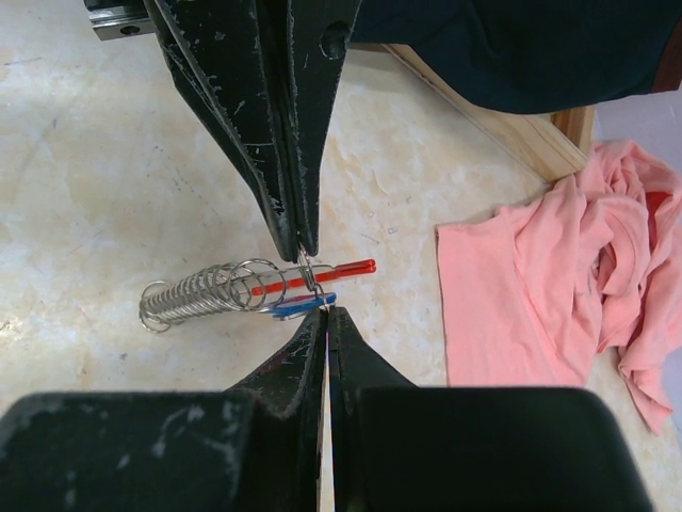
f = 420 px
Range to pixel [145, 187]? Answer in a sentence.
The distance from the camera to pixel [145, 187] comes out to 27.6 centimetres.
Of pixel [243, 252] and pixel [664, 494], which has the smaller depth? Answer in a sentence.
Out of pixel [243, 252] and pixel [664, 494], closest to the camera is pixel [243, 252].
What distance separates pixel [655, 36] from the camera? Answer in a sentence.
Seen from the camera, pixel [655, 36] lies at a depth of 28.0 centimetres.
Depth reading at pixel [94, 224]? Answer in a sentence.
The estimated depth of pixel [94, 224] from the camera is 25.8 centimetres.
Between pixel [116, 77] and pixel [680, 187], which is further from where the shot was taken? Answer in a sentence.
Of pixel [680, 187] and pixel [116, 77], the one sitting further away is pixel [680, 187].
